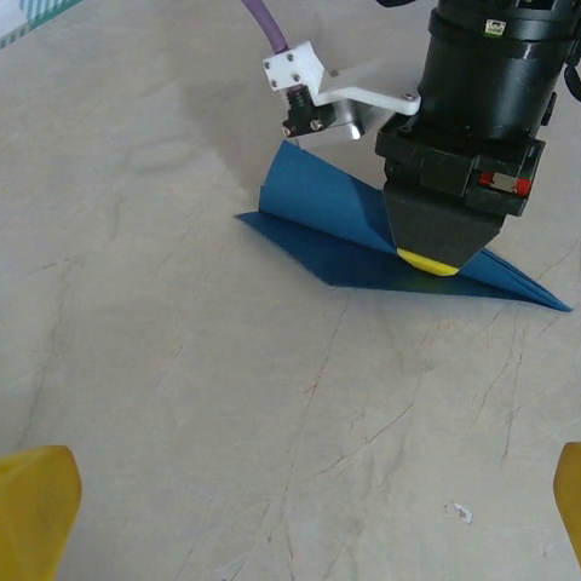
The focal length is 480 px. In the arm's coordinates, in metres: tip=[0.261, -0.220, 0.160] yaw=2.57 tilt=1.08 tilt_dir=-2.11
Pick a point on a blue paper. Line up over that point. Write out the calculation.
Blue paper: at (322, 214)
Where the gripper would land: (334, 560)
Gap right in the picture: about 0.000 m
Gap up in the picture: about 0.184 m
Picture right, in the arm's axes = (cos(yaw), sin(yaw)) = (cos(2.57), sin(2.57)) = (-0.841, 0.541)
Picture up, in the arm's axes = (-sin(yaw), cos(yaw)) = (-0.541, -0.841)
Move = gap right * picture right + gap up * picture up = 0.000 * (-0.841, 0.541) + 0.184 * (-0.541, -0.841) = (-0.100, -0.155) m
Target = tip + move = (0.261, -0.220) + (-0.100, -0.155) = (0.161, -0.375) m
Distance to move = sqrt((-0.100)^2 + (-0.155)^2) = 0.184 m
Already lined up (within 0.02 m)? 0.184 >= 0.02, so no
